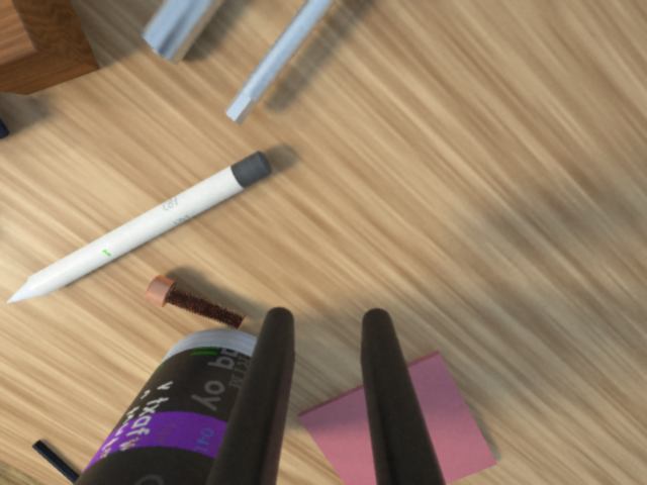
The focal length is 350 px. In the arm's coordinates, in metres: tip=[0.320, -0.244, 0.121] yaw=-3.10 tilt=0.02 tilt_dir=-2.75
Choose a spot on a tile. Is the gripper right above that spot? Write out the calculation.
Tile: pixel (442, 414)
Going straight down, the gripper lands at: (325, 271)
Error right in the image: about 0.059 m
Error up in the image: about -0.076 m
Image right, in the arm's axes = (cos(yaw), sin(yaw)) = (cos(-3.10), sin(-3.10)) = (-0.999, -0.042)
Image up, in the arm's axes = (-sin(yaw), cos(yaw)) = (0.042, -0.999)
Move = error right * image right + error up * image up = 0.059 * (-0.999, -0.042) + (-0.076) * (0.042, -0.999) = (-0.062, 0.073) m
Goal = tip + move = (0.320, -0.244) + (-0.062, 0.073) = (0.258, -0.171) m
Distance to move = sqrt((-0.062)^2 + 0.073^2) = 0.096 m
Lined up (within 0.02 m)? 0.096 >= 0.02, so no
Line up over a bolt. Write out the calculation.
Bolt: pixel (182, 298)
Going straight down, the gripper lands at: (325, 271)
Error right in the image: about -0.062 m
Error up in the image: about -0.009 m
Image right, in the arm's axes = (cos(yaw), sin(yaw)) = (cos(-3.10), sin(-3.10)) = (-0.999, -0.042)
Image up, in the arm's axes = (-sin(yaw), cos(yaw)) = (0.042, -0.999)
Move = error right * image right + error up * image up = -0.062 * (-0.999, -0.042) + (-0.009) * (0.042, -0.999) = (0.062, 0.012) m
Goal = tip + move = (0.320, -0.244) + (0.062, 0.012) = (0.382, -0.232) m
Distance to move = sqrt(0.062^2 + 0.012^2) = 0.063 m
Lined up already (within 0.02 m)? 0.063 >= 0.02, so no
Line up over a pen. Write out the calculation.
Pen: pixel (147, 226)
Going straight down, the gripper lands at: (325, 271)
Error right in the image: about -0.072 m
Error up in the image: about 0.023 m
Image right, in the arm's axes = (cos(yaw), sin(yaw)) = (cos(-3.10), sin(-3.10)) = (-0.999, -0.042)
Image up, in the arm's axes = (-sin(yaw), cos(yaw)) = (0.042, -0.999)
Move = error right * image right + error up * image up = -0.072 * (-0.999, -0.042) + 0.023 * (0.042, -0.999) = (0.073, -0.020) m
Goal = tip + move = (0.320, -0.244) + (0.073, -0.020) = (0.393, -0.264) m
Distance to move = sqrt(0.073^2 + (-0.020)^2) = 0.076 m
Lined up already (within 0.02 m)? 0.076 >= 0.02, so no
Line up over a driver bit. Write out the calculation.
Driver bit: pixel (56, 461)
Going straight down, the gripper lands at: (325, 271)
Error right in the image: about -0.142 m
Error up in the image: about -0.107 m
Image right, in the arm's axes = (cos(yaw), sin(yaw)) = (cos(-3.10), sin(-3.10)) = (-0.999, -0.042)
Image up, in the arm's axes = (-sin(yaw), cos(yaw)) = (0.042, -0.999)
Move = error right * image right + error up * image up = -0.142 * (-0.999, -0.042) + (-0.107) * (0.042, -0.999) = (0.137, 0.113) m
Goal = tip + move = (0.320, -0.244) + (0.137, 0.113) = (0.457, -0.131) m
Distance to move = sqrt(0.137^2 + 0.113^2) = 0.178 m
Lined up already (within 0.02 m)? 0.178 >= 0.02, so no
